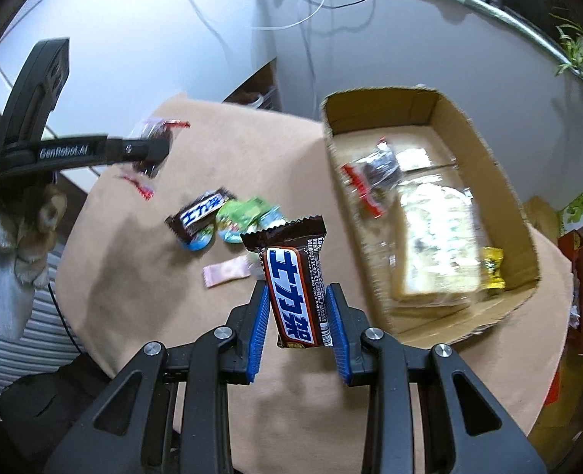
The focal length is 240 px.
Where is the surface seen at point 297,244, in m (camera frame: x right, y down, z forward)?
(0.003, 0.004, 0.111)

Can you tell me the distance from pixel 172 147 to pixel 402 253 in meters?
0.340

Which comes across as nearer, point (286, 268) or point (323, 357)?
point (286, 268)

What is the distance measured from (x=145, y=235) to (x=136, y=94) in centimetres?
29.7

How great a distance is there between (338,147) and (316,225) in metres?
0.181

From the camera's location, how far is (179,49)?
1.078 feet

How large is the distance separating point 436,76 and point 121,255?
2.403 ft

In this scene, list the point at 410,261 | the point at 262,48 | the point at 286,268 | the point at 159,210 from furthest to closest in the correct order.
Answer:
1. the point at 262,48
2. the point at 159,210
3. the point at 410,261
4. the point at 286,268

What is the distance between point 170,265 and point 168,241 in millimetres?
30

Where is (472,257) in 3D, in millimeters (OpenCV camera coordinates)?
(158, 19, 160)

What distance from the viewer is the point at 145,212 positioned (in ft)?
0.894

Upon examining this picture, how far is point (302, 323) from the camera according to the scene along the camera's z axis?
0.112 meters

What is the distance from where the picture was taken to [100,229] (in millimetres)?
278

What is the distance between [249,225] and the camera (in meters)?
0.232

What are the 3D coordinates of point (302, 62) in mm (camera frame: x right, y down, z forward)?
(31, -535, 576)

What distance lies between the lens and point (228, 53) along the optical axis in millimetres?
446

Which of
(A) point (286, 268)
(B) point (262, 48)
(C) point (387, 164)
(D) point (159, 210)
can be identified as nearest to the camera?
(A) point (286, 268)

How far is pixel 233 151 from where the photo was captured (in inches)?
11.19

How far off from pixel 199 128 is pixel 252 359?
0.346 metres

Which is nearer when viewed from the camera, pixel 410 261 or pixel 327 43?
pixel 410 261

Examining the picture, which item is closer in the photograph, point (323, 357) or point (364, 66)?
point (323, 357)

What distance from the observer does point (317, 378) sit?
0.598 feet

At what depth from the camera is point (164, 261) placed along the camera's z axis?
0.243 meters
